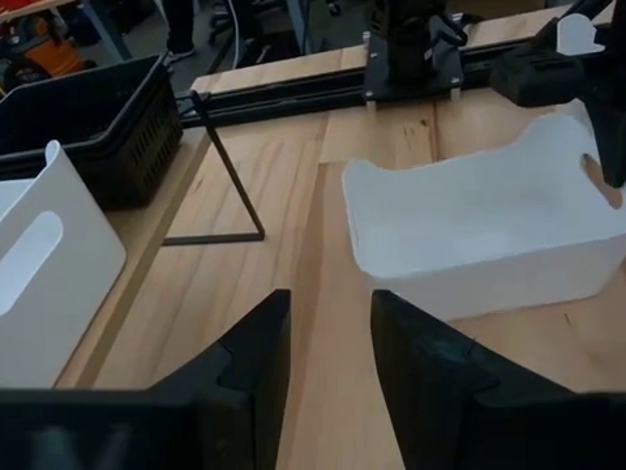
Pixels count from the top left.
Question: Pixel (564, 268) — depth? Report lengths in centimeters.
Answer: 29.1 centimeters

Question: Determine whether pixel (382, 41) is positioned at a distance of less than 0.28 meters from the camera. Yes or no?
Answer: No

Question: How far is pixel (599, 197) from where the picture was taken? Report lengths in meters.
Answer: 0.334 meters

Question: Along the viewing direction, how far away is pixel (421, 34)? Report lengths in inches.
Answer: 20.6 inches

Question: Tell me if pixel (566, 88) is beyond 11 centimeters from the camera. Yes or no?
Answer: Yes

